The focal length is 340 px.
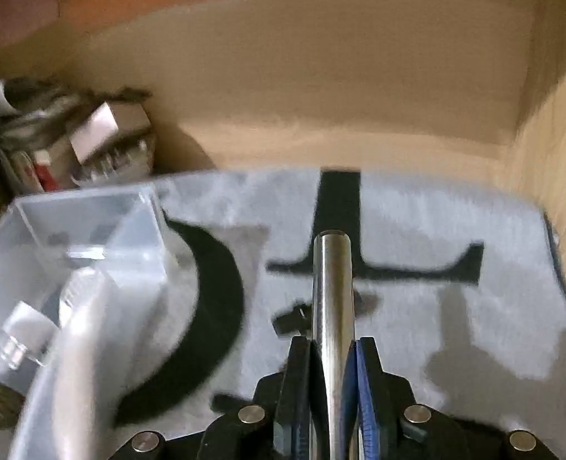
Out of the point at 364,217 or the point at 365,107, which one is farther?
the point at 365,107

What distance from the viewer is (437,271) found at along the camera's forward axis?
24.5 centimetres

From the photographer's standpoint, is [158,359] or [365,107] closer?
[158,359]

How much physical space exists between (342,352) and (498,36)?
0.349m

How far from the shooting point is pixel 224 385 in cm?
19.2

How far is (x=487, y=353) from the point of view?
18.4cm

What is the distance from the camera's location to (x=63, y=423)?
0.484 ft

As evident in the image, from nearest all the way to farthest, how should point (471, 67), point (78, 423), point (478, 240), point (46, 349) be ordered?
1. point (78, 423)
2. point (46, 349)
3. point (478, 240)
4. point (471, 67)

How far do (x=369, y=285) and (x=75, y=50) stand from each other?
1.492ft

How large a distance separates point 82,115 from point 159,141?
0.375 feet

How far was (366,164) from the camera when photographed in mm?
390

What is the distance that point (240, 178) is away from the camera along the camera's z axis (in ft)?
1.196

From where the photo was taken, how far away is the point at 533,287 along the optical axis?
0.215 metres

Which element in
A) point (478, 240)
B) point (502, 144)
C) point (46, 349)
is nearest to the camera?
point (46, 349)

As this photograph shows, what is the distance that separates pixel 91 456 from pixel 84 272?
5.16 inches

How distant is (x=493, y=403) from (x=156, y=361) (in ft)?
0.714

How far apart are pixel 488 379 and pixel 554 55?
0.960ft

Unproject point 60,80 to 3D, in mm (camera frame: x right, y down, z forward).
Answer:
(-316, -214, 373)

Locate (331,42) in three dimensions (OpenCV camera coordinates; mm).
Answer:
(43, -194, 314)

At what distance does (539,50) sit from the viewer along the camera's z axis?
239 mm

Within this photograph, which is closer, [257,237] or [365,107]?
[257,237]

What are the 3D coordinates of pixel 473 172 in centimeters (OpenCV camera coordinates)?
(22.4, -7.5, 36.2)

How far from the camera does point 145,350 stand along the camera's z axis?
21.4cm
